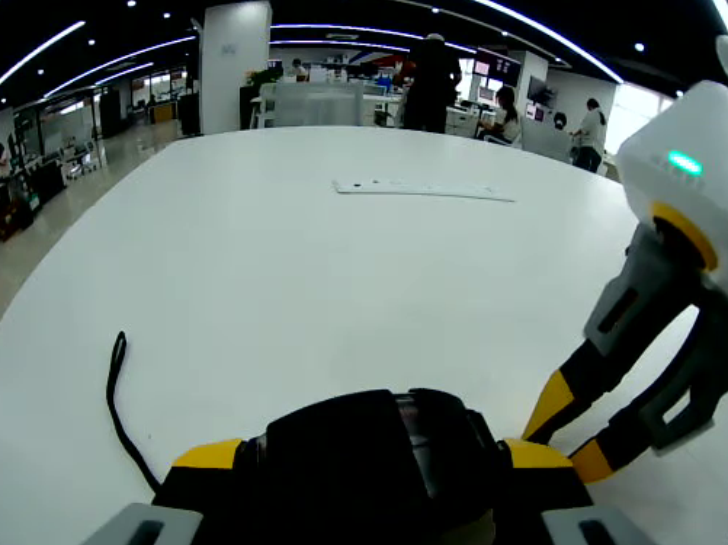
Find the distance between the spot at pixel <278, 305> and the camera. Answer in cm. 21.9 centimetres.
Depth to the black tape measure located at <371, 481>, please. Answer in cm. 6.4 centimetres.
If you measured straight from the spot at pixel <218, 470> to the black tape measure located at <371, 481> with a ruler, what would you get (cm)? 5.0 centimetres.
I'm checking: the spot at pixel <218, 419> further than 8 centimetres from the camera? Yes.
